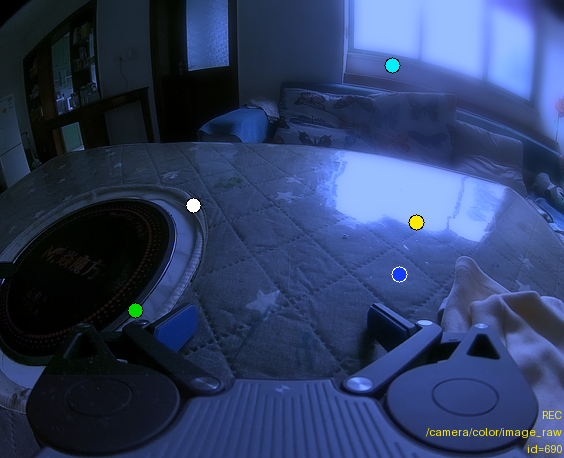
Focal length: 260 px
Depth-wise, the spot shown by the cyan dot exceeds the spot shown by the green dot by 162 centimeters.
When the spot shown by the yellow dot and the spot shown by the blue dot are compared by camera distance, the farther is the spot shown by the yellow dot.
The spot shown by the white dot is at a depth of 27 centimeters.
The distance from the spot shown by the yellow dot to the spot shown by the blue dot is 9 centimeters.
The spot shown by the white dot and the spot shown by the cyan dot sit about 243 centimeters from each other.
